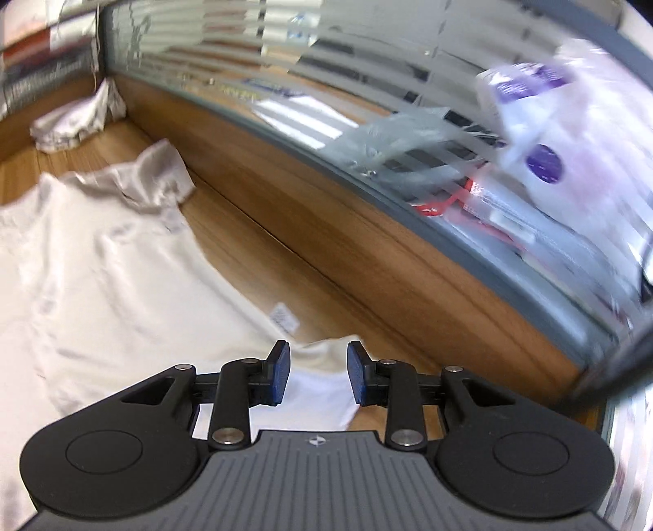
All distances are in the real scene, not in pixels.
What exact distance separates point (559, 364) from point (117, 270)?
496 millimetres

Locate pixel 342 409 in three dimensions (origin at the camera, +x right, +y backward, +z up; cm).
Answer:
(2.6, -27.3, -13.4)

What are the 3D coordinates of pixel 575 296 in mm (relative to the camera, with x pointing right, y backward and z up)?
(194, -166, -18)

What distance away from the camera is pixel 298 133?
0.275 m

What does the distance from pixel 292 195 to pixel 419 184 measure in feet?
0.470

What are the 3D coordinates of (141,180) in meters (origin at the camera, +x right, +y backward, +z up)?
(-0.269, -0.400, 0.141)

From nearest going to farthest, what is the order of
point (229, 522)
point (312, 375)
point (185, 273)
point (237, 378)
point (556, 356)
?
point (229, 522) < point (237, 378) < point (556, 356) < point (312, 375) < point (185, 273)

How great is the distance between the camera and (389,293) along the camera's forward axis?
281mm

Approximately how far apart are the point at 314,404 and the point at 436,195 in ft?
0.695

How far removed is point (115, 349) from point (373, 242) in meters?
0.297

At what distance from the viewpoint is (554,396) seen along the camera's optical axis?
0.193 metres

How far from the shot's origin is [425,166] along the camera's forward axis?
0.700 feet

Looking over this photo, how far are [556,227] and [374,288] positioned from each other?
7.02 inches

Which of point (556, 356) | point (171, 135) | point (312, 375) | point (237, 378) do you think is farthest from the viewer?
point (171, 135)

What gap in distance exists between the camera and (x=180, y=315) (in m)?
0.320

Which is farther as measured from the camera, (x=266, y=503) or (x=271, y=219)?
(x=271, y=219)

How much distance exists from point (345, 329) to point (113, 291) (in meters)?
0.289

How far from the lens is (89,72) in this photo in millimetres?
534

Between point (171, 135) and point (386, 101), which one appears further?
point (171, 135)

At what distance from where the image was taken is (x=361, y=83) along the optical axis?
20.8 centimetres

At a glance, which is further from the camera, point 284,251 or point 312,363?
point 284,251

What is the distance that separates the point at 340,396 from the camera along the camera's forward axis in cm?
27.8

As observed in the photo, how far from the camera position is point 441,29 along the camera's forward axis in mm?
145
